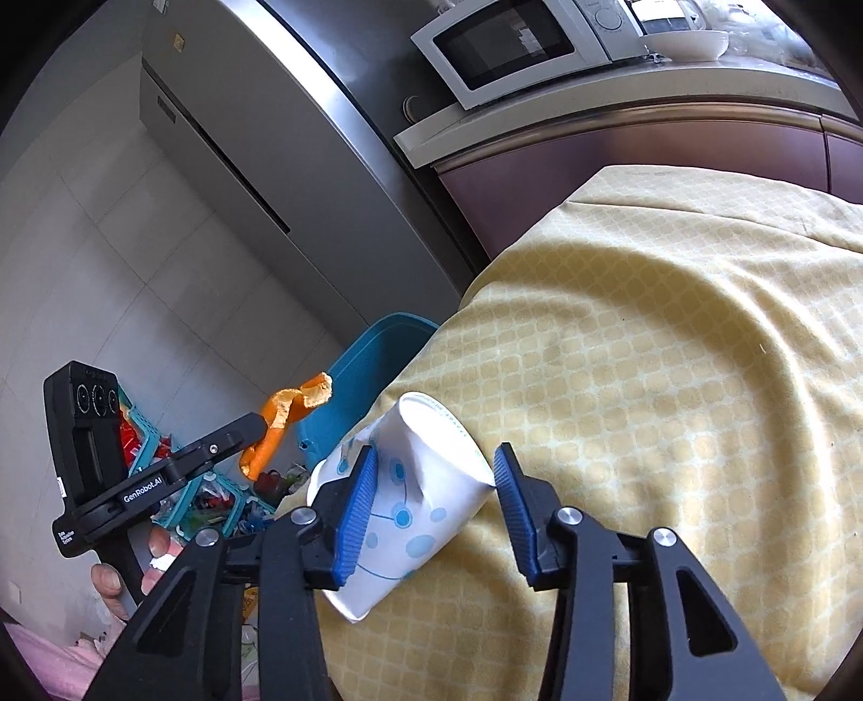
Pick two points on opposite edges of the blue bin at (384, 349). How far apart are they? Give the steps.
Physical size ~ 20.3 cm
Opposite edges: (300, 446), (413, 315)
Size in pixels = sqrt((413 - 300)**2 + (446 - 315)**2) = 173 px
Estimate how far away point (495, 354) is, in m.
0.188
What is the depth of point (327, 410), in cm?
42.3
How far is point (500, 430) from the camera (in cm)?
15.3
